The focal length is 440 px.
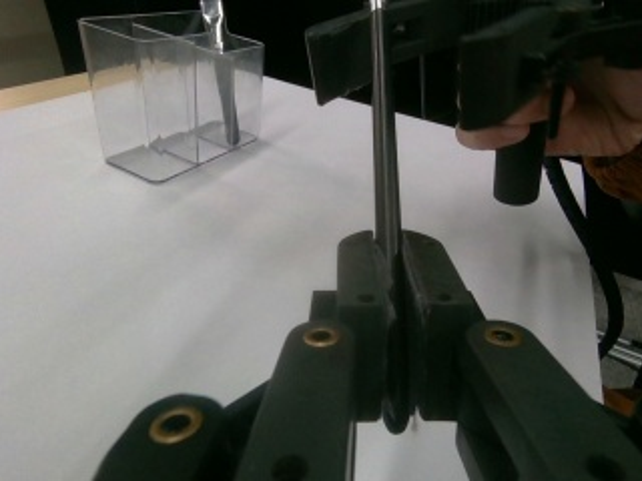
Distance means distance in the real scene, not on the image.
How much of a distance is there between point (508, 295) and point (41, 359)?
0.254 meters

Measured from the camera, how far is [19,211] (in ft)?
0.911

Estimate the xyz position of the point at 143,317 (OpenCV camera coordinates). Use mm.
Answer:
(-89, 39, 222)

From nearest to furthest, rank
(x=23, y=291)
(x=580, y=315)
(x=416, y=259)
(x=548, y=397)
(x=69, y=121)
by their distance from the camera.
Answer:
1. (x=548, y=397)
2. (x=416, y=259)
3. (x=23, y=291)
4. (x=580, y=315)
5. (x=69, y=121)

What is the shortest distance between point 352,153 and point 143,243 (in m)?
0.218

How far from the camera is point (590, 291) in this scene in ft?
0.930

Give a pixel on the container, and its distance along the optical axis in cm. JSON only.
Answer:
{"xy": [171, 89], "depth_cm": 29.9}

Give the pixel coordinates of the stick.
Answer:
(382, 139)

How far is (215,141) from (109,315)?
0.601ft

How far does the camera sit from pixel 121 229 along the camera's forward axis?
276 millimetres

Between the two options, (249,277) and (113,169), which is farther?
(113,169)

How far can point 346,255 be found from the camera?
0.321ft

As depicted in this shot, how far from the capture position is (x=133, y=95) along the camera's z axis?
11.67 inches

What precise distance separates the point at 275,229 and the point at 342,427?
249mm

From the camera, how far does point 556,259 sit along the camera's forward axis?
31.0cm

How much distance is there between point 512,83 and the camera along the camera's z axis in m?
0.105

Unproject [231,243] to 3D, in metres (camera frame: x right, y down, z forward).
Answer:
(-0.056, 0.002, 0.279)

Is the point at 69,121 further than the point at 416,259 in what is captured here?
Yes

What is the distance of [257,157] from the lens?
380mm
